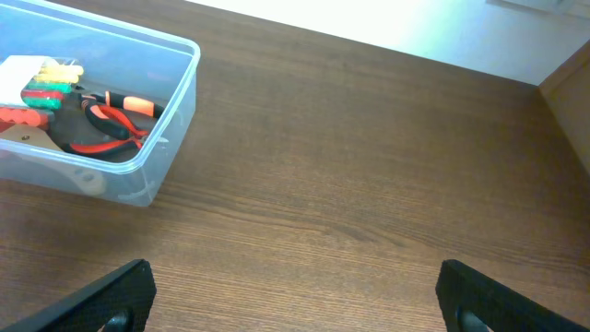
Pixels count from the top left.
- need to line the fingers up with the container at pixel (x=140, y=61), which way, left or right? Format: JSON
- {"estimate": "left"}
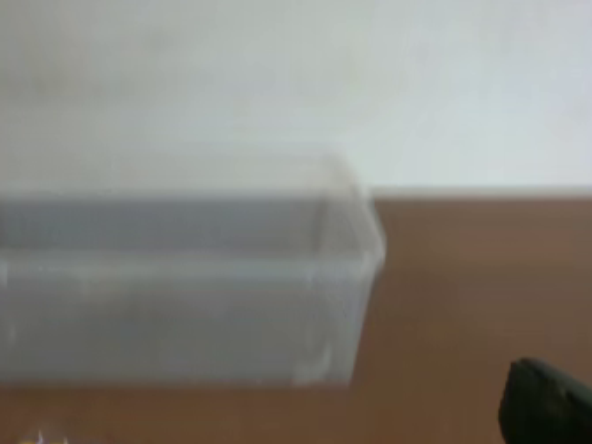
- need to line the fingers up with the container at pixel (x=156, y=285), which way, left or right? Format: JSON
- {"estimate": "left"}
